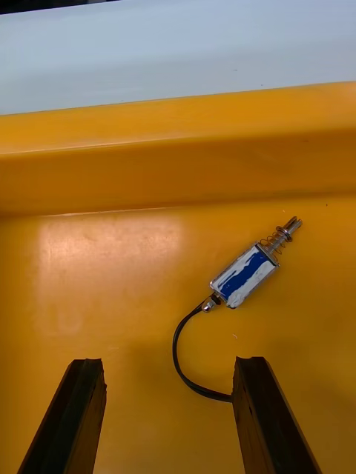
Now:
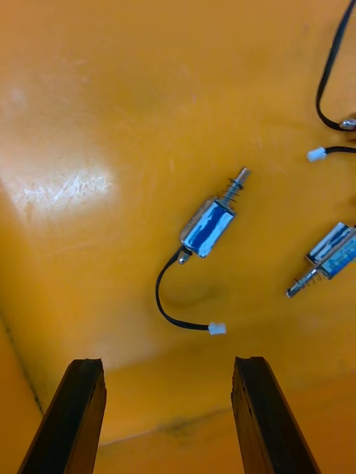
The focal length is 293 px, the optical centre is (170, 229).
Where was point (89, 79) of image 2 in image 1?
[149, 314]
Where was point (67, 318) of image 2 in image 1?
out of view
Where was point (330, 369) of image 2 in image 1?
out of view
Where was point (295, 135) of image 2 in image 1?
out of view
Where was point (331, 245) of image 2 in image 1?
out of view
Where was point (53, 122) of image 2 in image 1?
[102, 347]
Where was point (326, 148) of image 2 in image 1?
out of view
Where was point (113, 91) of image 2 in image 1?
[169, 331]
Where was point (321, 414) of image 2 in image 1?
out of view
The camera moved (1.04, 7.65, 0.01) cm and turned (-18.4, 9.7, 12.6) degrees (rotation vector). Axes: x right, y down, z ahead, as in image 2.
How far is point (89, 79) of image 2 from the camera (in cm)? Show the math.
Same point in image 1: (149, 314)
Lens distortion: small
Corrected for the turn = (149, 314) rotated by (18.4, -9.7, -12.6) degrees = (109, 227)
Disparity in y = 227 - 79 = 148 px
Pixels from centre = 227 - 229 = -2 px
Depth = (focal length × move down - pixels from centre × move ahead) / disparity = (293 × 7.65 - (-2) × 0.01) / 148 = (2241.45 - (-0.02)) / 148 = 2241.47 / 148 = 15.1 cm
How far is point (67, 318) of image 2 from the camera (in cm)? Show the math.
Same point in image 1: out of view, so can't triangulate
Estimated depth ≈ 17.1 cm
